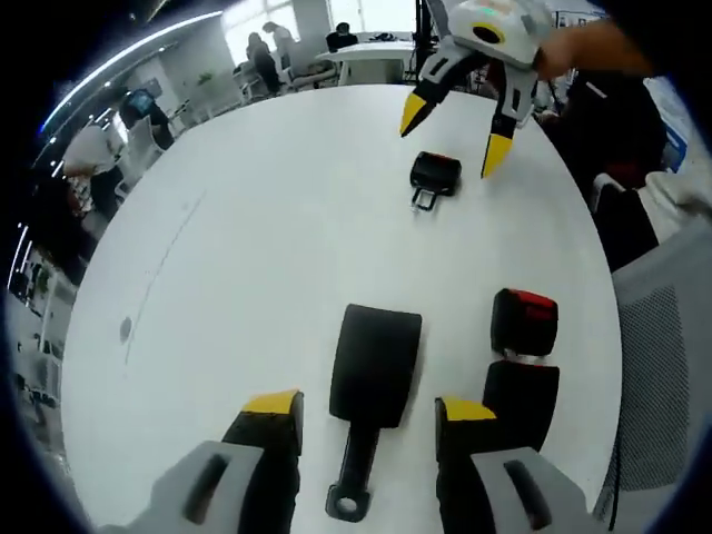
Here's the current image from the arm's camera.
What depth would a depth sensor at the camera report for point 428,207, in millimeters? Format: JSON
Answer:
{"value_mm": 219}
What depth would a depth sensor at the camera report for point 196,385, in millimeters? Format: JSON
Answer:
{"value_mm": 151}
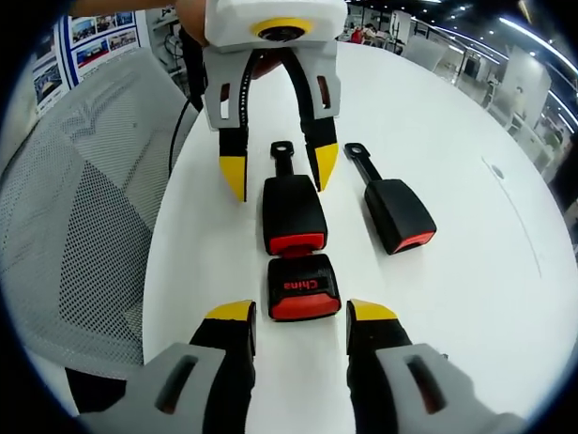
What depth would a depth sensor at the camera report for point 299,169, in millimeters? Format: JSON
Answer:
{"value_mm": 215}
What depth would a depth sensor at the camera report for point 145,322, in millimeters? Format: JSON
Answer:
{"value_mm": 124}
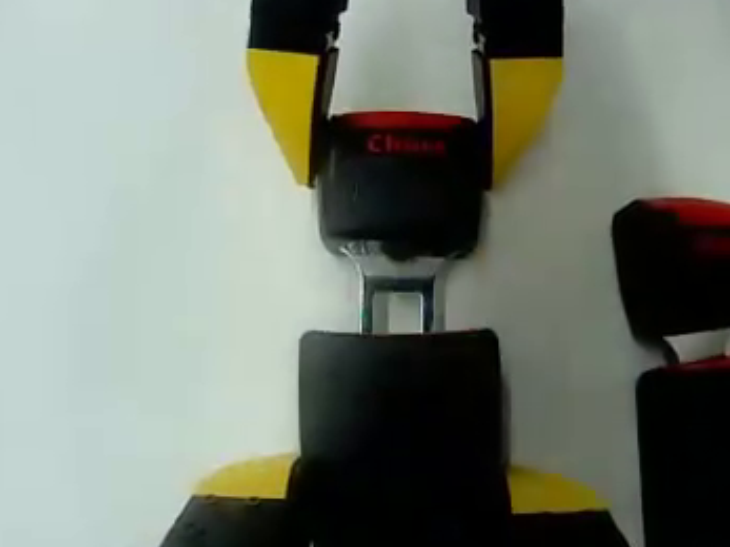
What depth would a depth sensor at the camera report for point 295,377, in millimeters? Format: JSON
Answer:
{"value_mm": 131}
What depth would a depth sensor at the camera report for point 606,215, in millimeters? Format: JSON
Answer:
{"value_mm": 141}
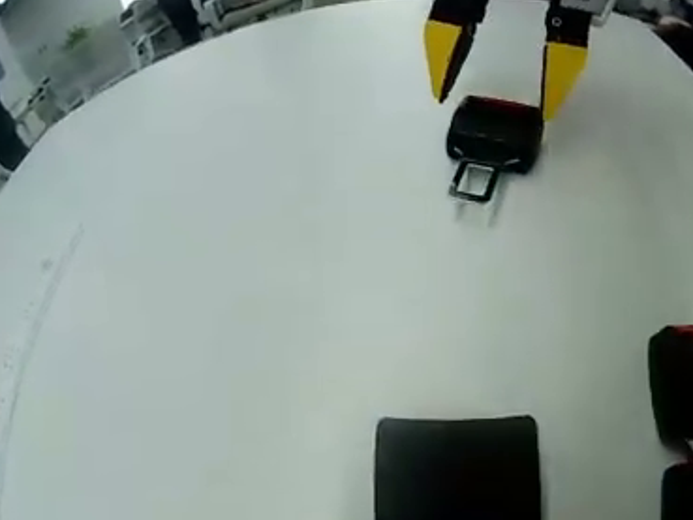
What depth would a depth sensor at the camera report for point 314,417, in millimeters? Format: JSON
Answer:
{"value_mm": 135}
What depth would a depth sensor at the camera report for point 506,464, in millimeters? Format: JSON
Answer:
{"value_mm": 96}
